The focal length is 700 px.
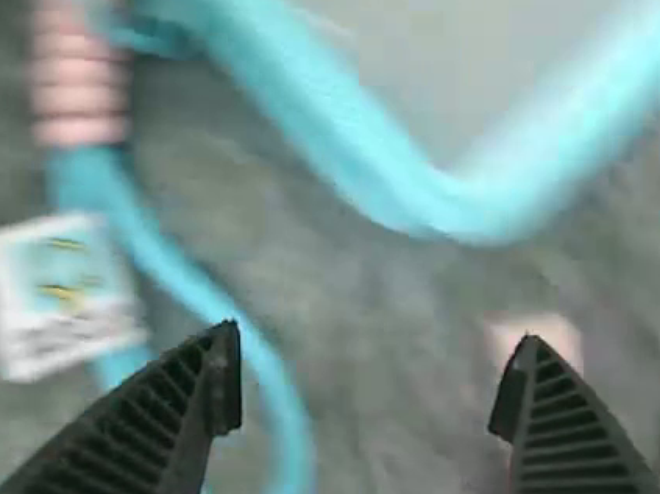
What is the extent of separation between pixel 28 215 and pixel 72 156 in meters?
0.017

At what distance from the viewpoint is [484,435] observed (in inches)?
6.79

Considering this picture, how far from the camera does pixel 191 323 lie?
6.29 inches

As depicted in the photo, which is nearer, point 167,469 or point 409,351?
point 167,469

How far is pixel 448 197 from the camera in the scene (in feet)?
0.464

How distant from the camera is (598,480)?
93 mm

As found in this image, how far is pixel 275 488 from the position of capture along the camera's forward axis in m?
0.164

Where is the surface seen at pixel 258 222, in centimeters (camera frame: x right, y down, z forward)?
(-1.7, -0.6, 16.1)

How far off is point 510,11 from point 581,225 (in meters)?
0.054

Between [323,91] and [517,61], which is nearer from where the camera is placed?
[323,91]

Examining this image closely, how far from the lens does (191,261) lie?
159mm

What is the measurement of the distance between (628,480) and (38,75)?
0.448 feet

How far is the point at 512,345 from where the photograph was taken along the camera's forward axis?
0.172 m

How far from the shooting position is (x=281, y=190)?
162 millimetres

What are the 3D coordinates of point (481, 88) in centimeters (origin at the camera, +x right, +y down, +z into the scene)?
(3.6, -3.8, 16.9)

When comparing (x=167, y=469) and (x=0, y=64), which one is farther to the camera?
(x=0, y=64)

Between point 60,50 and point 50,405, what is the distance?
0.079 metres

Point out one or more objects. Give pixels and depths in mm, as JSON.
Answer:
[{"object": "teal strap", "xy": [292, 457], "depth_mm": 165}]
